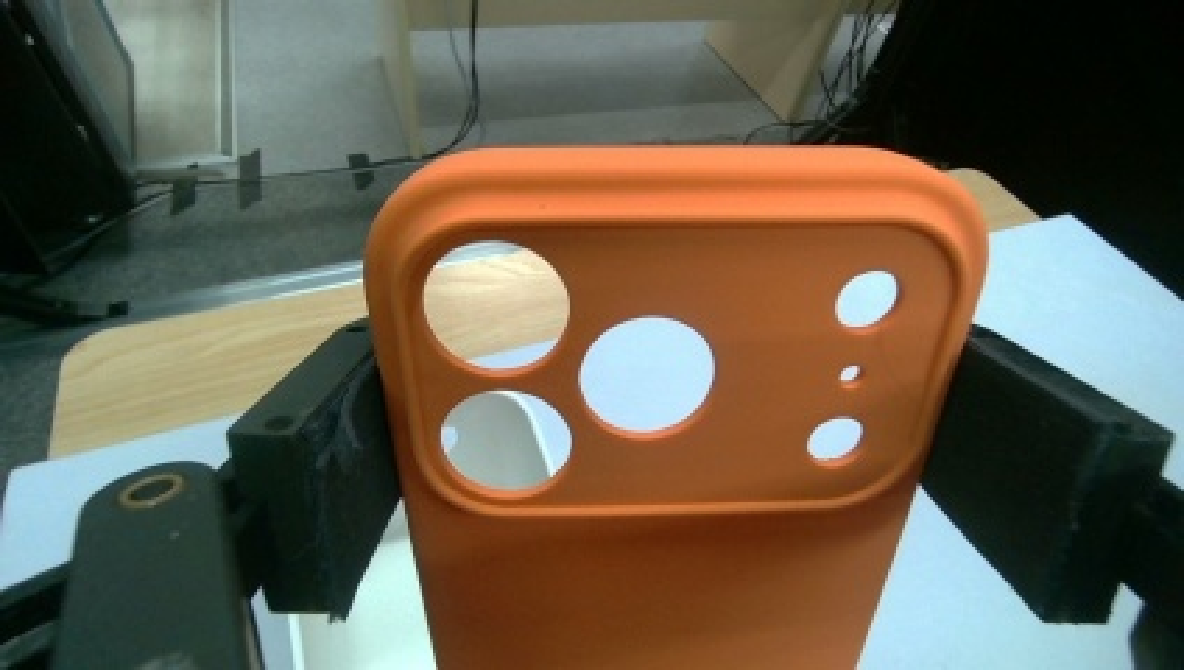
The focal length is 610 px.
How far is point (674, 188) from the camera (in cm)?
7.0
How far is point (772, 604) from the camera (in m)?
0.097
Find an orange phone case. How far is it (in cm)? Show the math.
Location: (696, 551)
Edges: (389, 408), (939, 408)
Size in pixels = 939 − 389 = 550 px
True size ≈ 7.6 cm
Distance from the camera = focal length × true size ÷ size in pixels = 610 × 7.6 ÷ 550 = 8.4 cm
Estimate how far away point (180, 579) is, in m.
0.052
